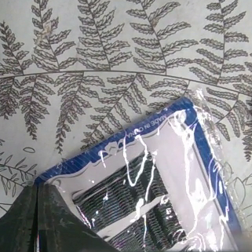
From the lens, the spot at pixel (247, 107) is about 7 inches away.
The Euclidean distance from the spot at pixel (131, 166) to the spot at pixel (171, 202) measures 1 inch.
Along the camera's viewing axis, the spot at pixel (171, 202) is 7 inches out.
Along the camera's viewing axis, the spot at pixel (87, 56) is 5 inches out.
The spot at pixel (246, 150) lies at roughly 7 inches from the camera.
